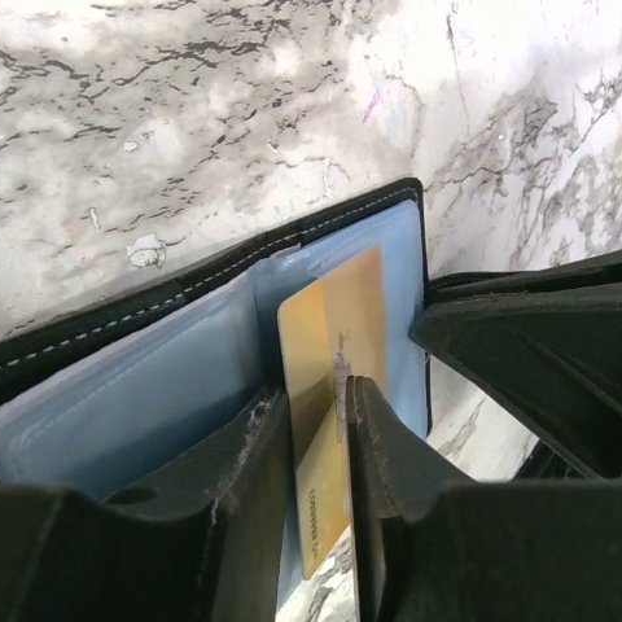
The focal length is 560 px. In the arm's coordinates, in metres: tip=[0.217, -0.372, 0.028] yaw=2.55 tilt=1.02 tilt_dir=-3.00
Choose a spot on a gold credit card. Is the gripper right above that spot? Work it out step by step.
Gold credit card: pixel (332, 309)
Going straight down, the gripper lands at: (311, 385)
Gap right in the picture ~ 0.009 m
Gap up in the picture ~ 0.019 m
Picture right, in the arm's axes = (cos(yaw), sin(yaw)) = (cos(2.55), sin(2.55)) = (-0.830, 0.558)
Picture up, in the arm's axes = (-sin(yaw), cos(yaw)) = (-0.558, -0.830)
Move = gap right * picture right + gap up * picture up = 0.009 * (-0.830, 0.558) + 0.019 * (-0.558, -0.830) = (-0.018, -0.011) m
Goal = tip + move = (0.217, -0.372) + (-0.018, -0.011) = (0.199, -0.383) m
Distance to move = sqrt((-0.018)**2 + (-0.011)**2) = 0.021 m
Lined up (within 0.02 m)? 0.021 >= 0.02, so no
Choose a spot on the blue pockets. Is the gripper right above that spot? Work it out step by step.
Blue pockets: pixel (134, 389)
Going straight down, the gripper lands at: (311, 385)
Gap right in the picture ~ -0.048 m
Gap up in the picture ~ 0.012 m
Picture right, in the arm's axes = (cos(yaw), sin(yaw)) = (cos(2.55), sin(2.55)) = (-0.830, 0.558)
Picture up, in the arm's axes = (-sin(yaw), cos(yaw)) = (-0.558, -0.830)
Move = gap right * picture right + gap up * picture up = -0.048 * (-0.830, 0.558) + 0.012 * (-0.558, -0.830) = (0.033, -0.037) m
Goal = tip + move = (0.217, -0.372) + (0.033, -0.037) = (0.250, -0.409) m
Distance to move = sqrt(0.033**2 + (-0.037)**2) = 0.050 m
Lined up (within 0.02 m)? 0.050 >= 0.02, so no
